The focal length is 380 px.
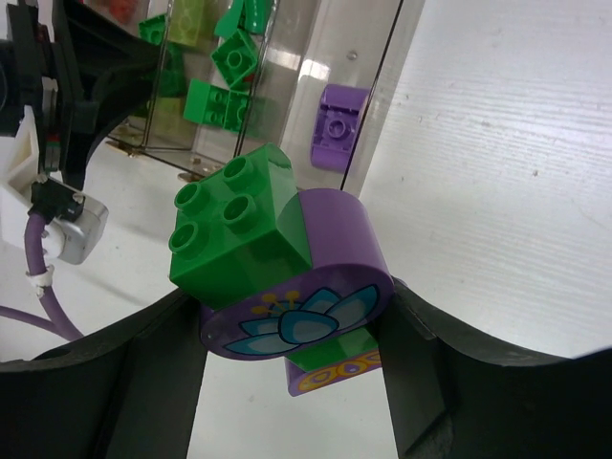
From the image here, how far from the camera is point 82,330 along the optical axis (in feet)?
1.429

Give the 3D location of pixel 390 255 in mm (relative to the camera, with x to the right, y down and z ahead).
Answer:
(65, 18, 295)

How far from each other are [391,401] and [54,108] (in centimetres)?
22.4

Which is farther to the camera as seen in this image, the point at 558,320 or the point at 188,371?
the point at 558,320

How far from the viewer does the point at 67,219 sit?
7.90 inches

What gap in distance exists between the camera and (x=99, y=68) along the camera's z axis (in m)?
0.234

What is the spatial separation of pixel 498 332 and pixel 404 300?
0.208m

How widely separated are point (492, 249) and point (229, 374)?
0.265m

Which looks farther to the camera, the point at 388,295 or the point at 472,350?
the point at 388,295

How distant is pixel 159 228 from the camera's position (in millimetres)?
373

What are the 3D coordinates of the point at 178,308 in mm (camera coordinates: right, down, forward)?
(-37, 22, 107)

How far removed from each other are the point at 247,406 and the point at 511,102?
1.128ft

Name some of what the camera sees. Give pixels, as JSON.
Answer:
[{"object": "purple brick", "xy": [337, 129]}]

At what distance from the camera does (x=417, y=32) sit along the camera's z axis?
10.42 inches

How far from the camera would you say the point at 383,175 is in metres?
0.288

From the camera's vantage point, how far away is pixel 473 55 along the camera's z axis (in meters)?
0.255

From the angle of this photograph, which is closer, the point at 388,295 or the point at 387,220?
the point at 388,295

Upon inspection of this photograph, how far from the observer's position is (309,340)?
0.422 ft
